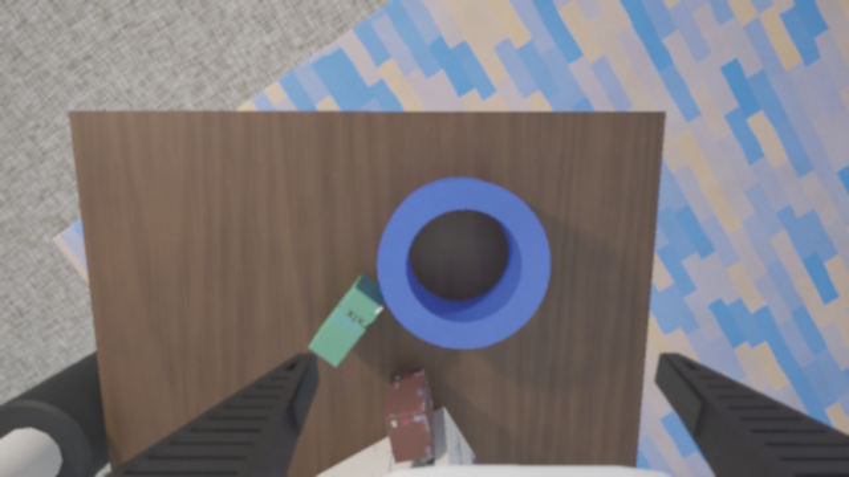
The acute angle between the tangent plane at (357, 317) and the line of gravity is 90°.
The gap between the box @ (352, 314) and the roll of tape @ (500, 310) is 0.2 in.
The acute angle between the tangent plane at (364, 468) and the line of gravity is 0°.
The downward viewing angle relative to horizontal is 81°.
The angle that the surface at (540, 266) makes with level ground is 0°.
